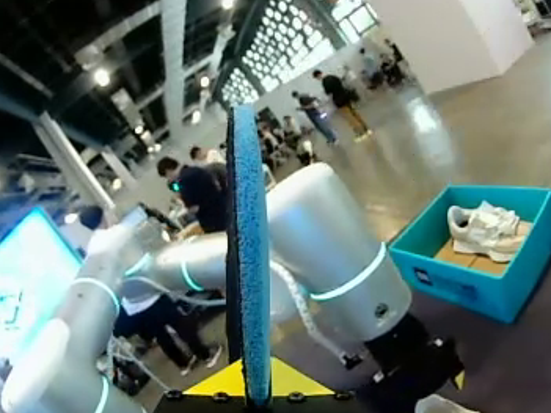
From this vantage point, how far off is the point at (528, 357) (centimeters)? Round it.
~44 centimeters.

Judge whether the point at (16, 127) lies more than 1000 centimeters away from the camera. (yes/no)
No.

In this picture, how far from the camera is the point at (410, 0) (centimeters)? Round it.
~463 centimeters.

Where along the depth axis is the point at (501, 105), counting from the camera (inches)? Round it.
~133 inches.

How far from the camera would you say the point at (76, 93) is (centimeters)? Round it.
~563 centimeters.

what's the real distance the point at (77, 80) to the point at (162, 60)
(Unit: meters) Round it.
~2.04 meters.

